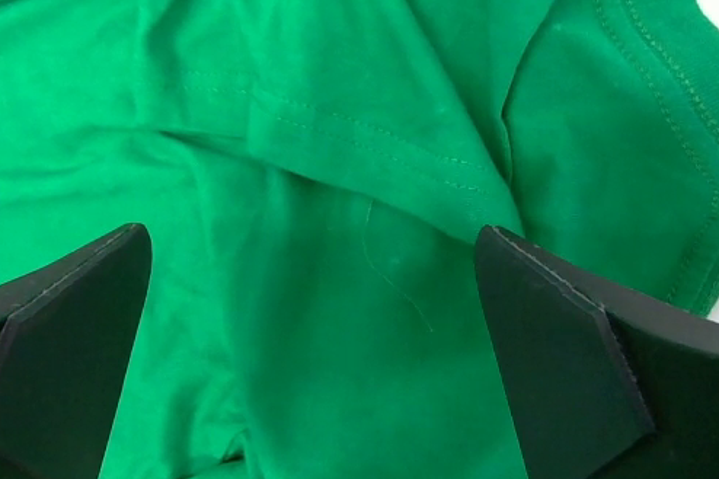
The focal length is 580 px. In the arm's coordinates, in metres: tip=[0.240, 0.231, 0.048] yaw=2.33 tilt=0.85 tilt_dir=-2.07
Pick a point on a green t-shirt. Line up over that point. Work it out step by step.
Green t-shirt: pixel (313, 44)
Spot straight below the gripper: (349, 205)
Offset right in the picture ≈ -0.013 m
Offset up in the picture ≈ 0.054 m
Picture right, in the arm's axes = (cos(yaw), sin(yaw)) = (cos(2.33), sin(2.33)) = (-0.688, 0.725)
Picture up, in the arm's axes = (-sin(yaw), cos(yaw)) = (-0.725, -0.688)
Move = offset right × picture right + offset up × picture up = -0.013 × (-0.688, 0.725) + 0.054 × (-0.725, -0.688) = (-0.030, -0.047) m
Goal = tip + move = (0.240, 0.231) + (-0.030, -0.047) = (0.210, 0.184) m
Distance to move = √((-0.030)² + (-0.047)²) = 0.056 m
Already lined up (within 0.02 m)? 0.056 ≥ 0.02, so no
